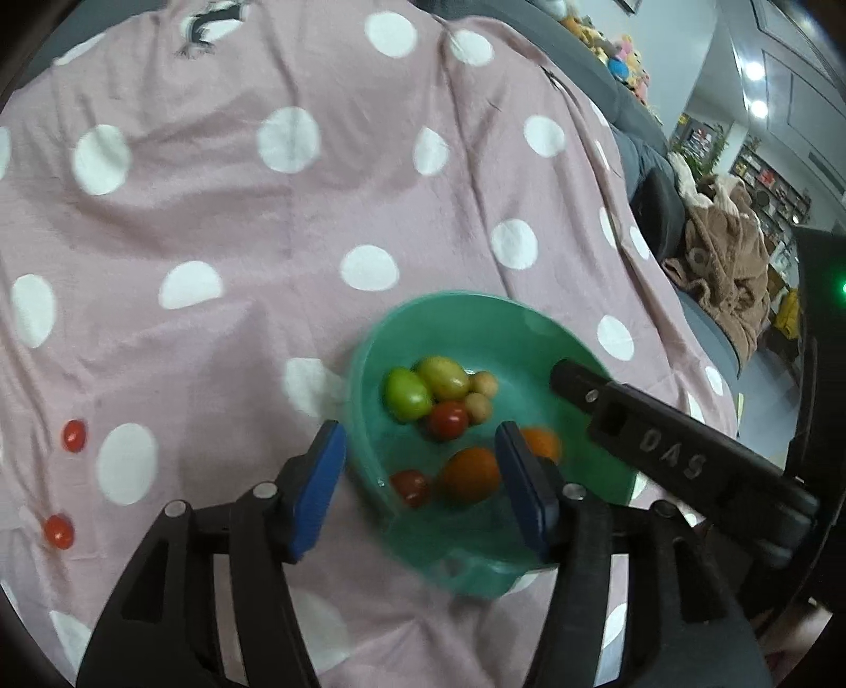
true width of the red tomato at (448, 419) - 3.0 cm
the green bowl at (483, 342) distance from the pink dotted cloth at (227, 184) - 28.9 cm
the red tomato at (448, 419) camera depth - 23.2 cm
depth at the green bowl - 28.2 cm
